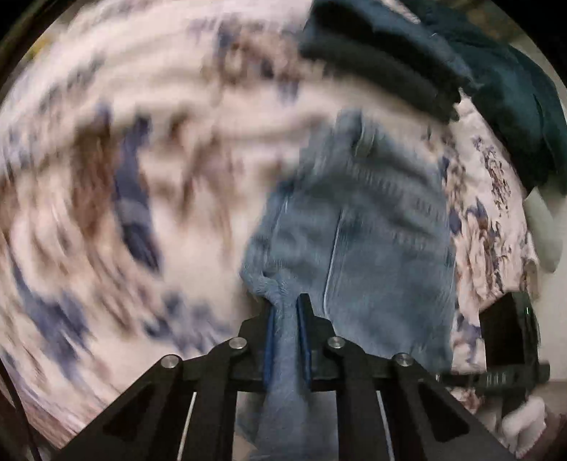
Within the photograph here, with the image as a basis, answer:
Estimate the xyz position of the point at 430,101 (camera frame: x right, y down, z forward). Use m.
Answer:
(0.285, -0.256, 0.309)

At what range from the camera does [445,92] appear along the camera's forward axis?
276 mm

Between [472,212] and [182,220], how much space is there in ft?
1.777

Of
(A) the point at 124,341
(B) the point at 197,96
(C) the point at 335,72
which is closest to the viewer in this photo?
(A) the point at 124,341

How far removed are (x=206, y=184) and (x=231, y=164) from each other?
37 mm

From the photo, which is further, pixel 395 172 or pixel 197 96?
pixel 197 96

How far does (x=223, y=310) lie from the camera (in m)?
0.208

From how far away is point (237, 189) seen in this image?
0.233 m

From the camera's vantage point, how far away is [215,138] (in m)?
0.235

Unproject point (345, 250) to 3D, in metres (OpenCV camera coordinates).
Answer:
(0.057, 0.018, 0.199)

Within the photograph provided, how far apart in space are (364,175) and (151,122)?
0.832 ft

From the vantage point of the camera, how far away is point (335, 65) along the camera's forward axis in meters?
0.281

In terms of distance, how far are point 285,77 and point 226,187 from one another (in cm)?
20.0

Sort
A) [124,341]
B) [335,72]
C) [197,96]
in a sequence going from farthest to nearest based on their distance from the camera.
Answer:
1. [335,72]
2. [197,96]
3. [124,341]

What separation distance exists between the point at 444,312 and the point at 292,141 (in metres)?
0.263

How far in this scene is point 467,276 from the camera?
0.325 m

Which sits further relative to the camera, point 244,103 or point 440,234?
point 244,103

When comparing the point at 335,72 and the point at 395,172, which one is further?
the point at 335,72

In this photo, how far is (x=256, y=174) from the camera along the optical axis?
240 millimetres

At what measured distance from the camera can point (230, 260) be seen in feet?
0.718

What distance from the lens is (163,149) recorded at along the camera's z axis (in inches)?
8.63

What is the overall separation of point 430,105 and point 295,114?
295 mm

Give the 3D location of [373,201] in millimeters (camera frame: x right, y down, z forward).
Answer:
(84, -27, 195)
